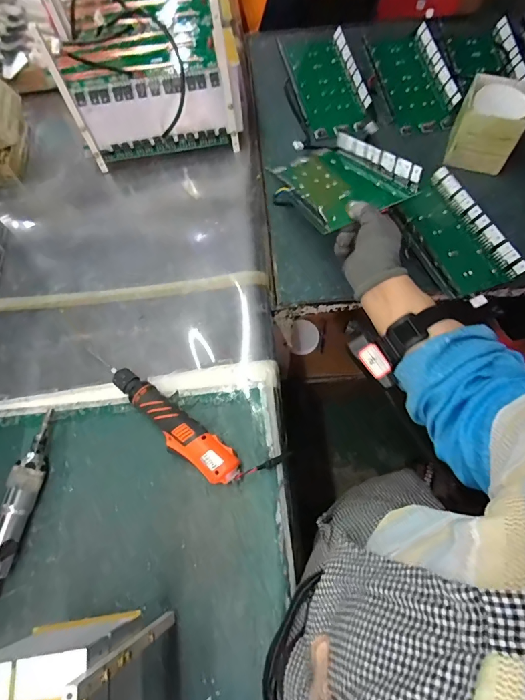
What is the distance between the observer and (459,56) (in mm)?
860

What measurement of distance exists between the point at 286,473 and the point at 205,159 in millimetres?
639

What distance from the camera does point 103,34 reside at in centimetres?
70.5

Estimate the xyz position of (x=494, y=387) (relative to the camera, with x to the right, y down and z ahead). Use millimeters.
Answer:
(211, 34, 358)

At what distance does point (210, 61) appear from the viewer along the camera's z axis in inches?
25.62

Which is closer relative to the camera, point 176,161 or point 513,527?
point 513,527

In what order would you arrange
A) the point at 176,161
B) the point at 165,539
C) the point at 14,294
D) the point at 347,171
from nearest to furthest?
1. the point at 165,539
2. the point at 347,171
3. the point at 14,294
4. the point at 176,161

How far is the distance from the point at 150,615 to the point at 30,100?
1.054 metres

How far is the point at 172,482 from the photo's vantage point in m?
0.555

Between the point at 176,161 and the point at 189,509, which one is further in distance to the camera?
the point at 176,161

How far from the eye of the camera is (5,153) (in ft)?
2.579

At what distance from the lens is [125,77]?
65.0 centimetres

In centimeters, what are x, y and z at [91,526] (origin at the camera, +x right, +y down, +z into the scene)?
(-22.9, 23.6, 52.8)

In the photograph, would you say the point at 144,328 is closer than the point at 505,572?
No

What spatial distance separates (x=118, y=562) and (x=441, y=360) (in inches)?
18.54

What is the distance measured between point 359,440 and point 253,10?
138.3cm

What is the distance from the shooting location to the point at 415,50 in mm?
896

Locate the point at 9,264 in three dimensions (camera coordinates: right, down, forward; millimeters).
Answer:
(-469, -159, 727)

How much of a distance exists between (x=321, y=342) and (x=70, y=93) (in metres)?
0.755

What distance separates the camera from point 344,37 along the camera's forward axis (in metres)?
0.868

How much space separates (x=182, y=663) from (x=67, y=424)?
0.352 m

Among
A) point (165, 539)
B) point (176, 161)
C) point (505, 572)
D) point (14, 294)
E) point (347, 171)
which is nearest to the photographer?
point (505, 572)

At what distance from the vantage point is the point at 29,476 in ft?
1.751
